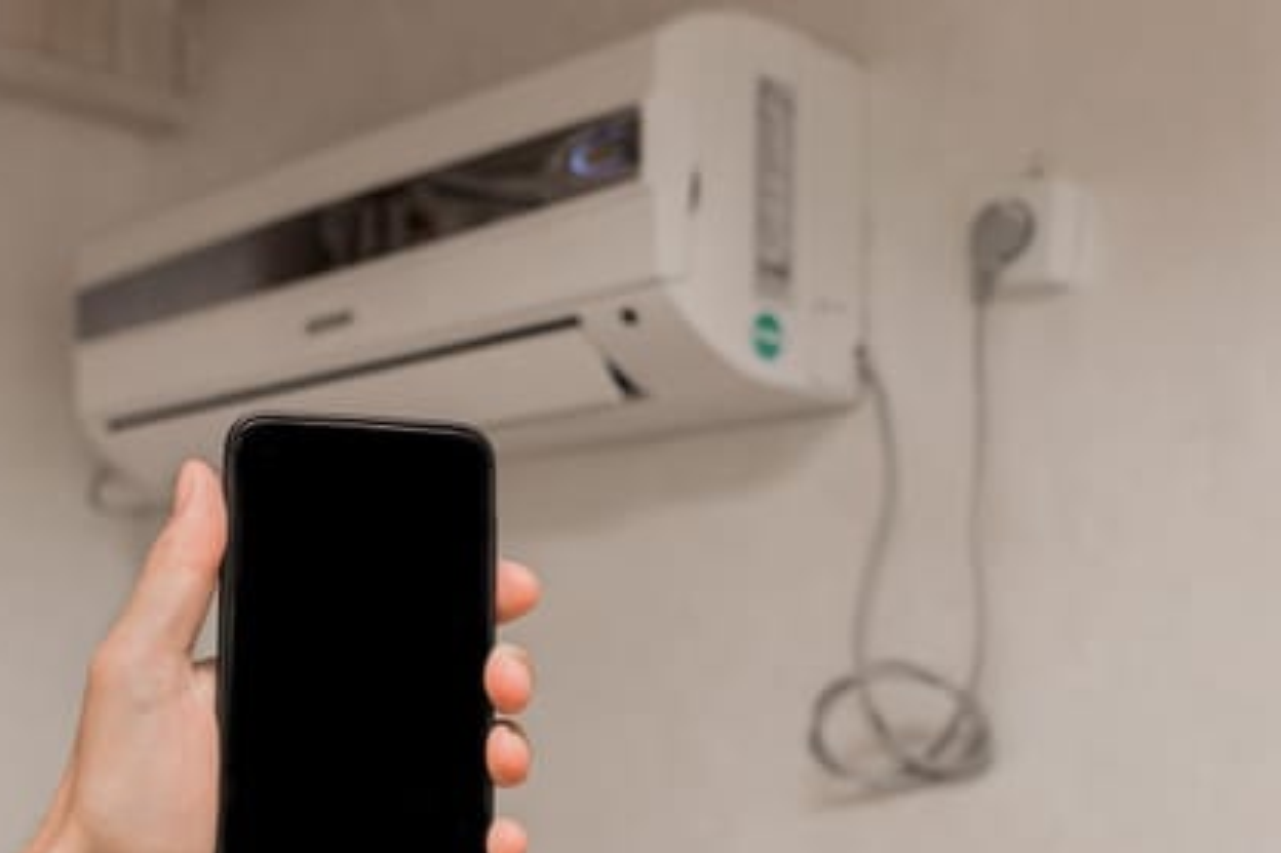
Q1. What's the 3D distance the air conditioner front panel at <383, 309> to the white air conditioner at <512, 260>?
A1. 0.16m

